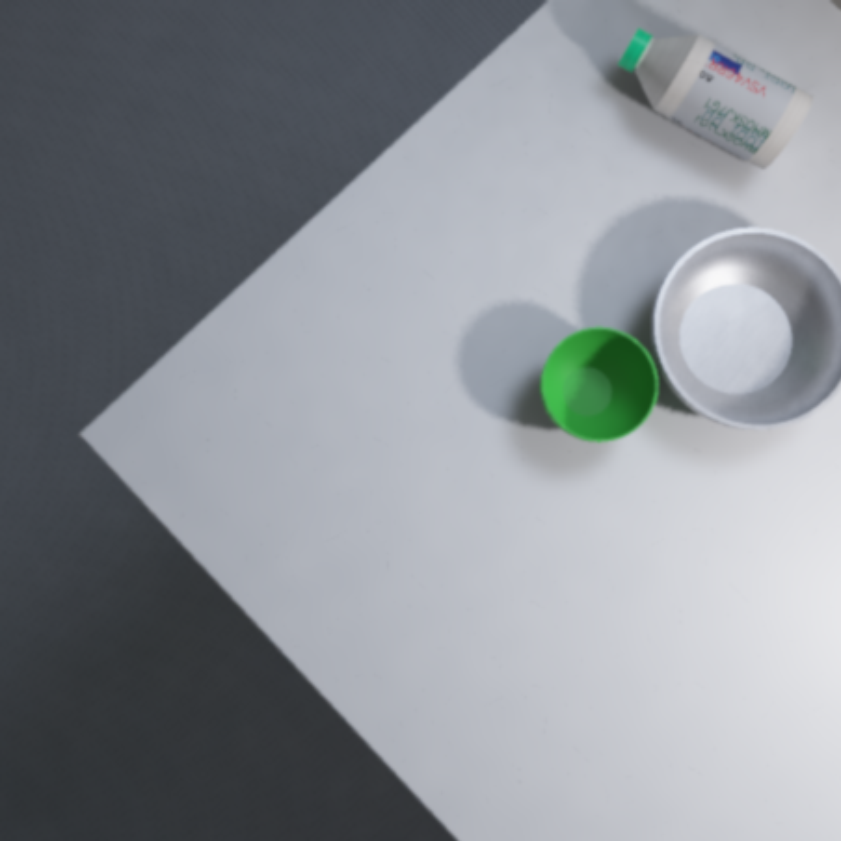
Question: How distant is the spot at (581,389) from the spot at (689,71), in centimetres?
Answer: 25.0 cm

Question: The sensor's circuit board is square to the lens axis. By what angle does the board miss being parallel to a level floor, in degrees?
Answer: 7 degrees

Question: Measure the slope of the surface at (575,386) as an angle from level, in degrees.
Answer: 1 degree

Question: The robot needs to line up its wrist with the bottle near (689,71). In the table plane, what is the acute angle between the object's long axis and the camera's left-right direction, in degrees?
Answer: 30 degrees

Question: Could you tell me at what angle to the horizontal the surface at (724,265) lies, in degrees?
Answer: 36 degrees

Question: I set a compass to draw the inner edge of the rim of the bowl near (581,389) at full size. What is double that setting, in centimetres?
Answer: 8.3 cm

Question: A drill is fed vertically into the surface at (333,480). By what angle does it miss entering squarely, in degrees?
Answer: 0 degrees

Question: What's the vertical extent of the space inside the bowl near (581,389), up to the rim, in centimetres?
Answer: 4.0 cm

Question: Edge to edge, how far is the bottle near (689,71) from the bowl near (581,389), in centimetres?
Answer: 17.4 cm

